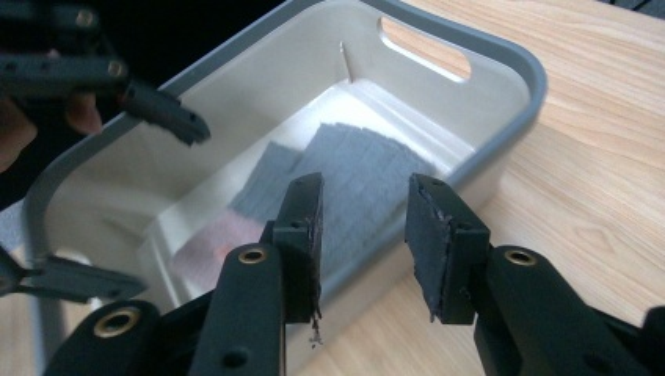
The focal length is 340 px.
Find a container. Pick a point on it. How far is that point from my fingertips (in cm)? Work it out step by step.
Where the fingertips would meet: at (358, 207), depth ≈ 11.2 cm
Container: at (312, 69), depth ≈ 29.7 cm
Ahead = object depth - fingertip depth = 29.7 - 11.2 = 18.5 cm
Right of the fingertips ≈ -2.5 cm
Down from the fingertips ≈ -10.9 cm
Distance = sqrt(ahead^2 + right^2 + down^2) = sqrt(18.5^2 + (-2.5)^2 + (-10.9)^2) = 21.6 cm
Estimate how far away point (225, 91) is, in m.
0.263
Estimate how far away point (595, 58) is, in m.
0.265
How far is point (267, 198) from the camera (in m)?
0.238
